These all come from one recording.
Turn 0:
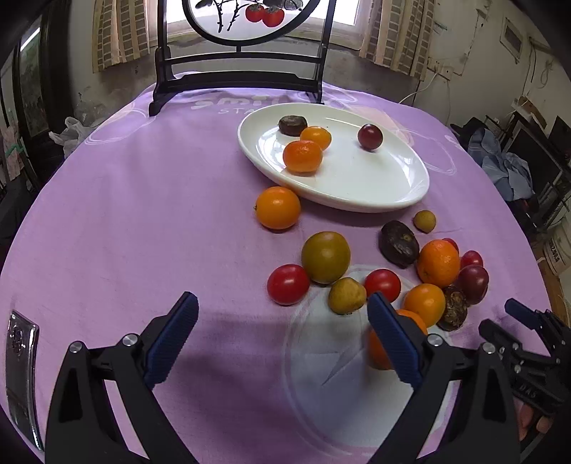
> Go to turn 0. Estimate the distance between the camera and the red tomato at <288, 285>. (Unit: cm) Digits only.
14
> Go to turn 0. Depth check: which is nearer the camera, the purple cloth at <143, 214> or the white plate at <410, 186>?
purple cloth
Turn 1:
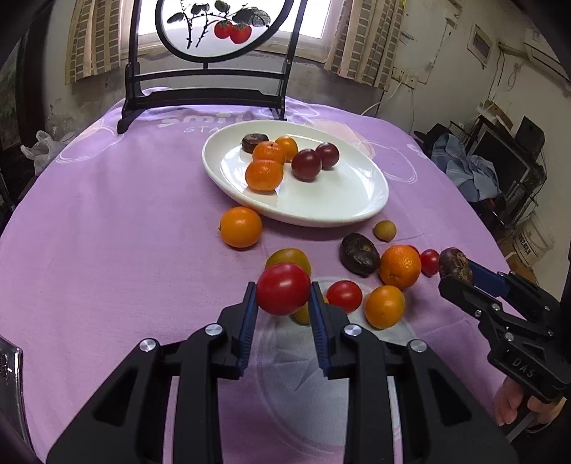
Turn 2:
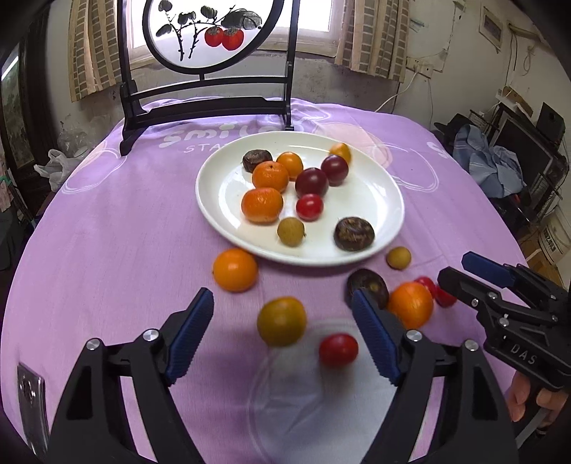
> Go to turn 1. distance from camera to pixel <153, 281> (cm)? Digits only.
16
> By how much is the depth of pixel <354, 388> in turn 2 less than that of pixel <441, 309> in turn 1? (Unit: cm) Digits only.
5
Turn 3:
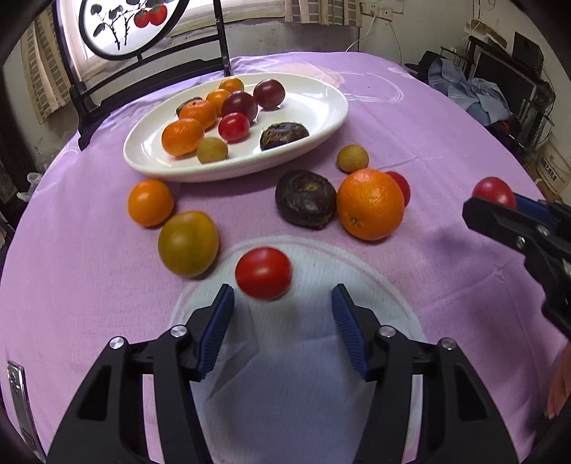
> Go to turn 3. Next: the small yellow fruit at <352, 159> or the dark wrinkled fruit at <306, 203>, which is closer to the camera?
dark wrinkled fruit
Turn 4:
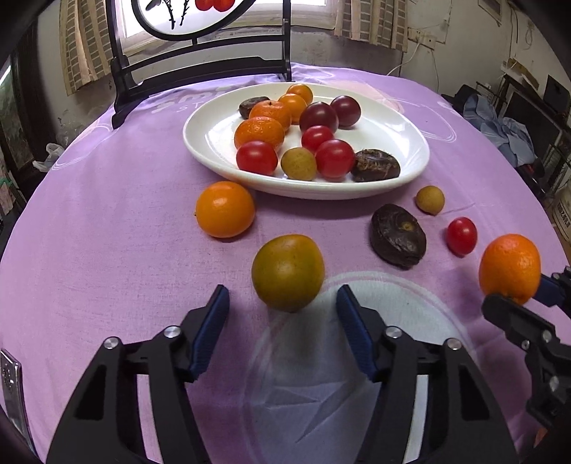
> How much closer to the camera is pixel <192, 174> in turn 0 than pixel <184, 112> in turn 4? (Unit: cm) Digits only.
4
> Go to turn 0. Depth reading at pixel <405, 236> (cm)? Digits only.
18
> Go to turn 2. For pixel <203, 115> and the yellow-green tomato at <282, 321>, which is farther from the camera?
pixel <203, 115>
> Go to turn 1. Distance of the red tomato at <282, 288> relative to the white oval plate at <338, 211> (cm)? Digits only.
18
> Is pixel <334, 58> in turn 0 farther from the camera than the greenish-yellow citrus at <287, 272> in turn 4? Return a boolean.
True
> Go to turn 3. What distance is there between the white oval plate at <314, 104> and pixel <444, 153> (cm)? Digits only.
17
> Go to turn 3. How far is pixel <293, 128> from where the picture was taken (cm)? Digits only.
16
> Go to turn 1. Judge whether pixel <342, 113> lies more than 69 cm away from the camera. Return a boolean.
False
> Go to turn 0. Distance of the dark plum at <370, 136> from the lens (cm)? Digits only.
27
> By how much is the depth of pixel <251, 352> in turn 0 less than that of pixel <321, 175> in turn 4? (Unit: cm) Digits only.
4
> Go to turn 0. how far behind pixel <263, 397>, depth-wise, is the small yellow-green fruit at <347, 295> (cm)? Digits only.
3
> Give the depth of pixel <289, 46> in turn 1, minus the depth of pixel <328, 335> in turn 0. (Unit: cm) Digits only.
17
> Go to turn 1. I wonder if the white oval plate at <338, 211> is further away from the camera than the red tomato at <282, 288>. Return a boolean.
True
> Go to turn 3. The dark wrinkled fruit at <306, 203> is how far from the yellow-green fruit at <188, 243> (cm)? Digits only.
7
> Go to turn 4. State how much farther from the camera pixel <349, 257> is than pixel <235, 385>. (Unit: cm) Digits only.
5
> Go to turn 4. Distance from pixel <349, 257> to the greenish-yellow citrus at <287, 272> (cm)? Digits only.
6
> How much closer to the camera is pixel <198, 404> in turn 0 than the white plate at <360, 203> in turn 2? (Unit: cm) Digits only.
17
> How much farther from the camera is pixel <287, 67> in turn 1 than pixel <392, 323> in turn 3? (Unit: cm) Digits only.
23
